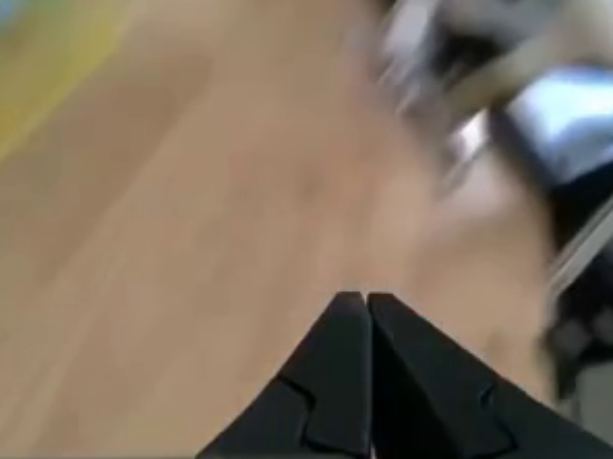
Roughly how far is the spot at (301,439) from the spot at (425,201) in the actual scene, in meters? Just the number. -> 0.456
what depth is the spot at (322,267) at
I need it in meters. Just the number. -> 0.380
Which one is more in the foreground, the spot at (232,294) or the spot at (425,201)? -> spot at (232,294)
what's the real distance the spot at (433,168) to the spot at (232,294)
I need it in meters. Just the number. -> 0.273
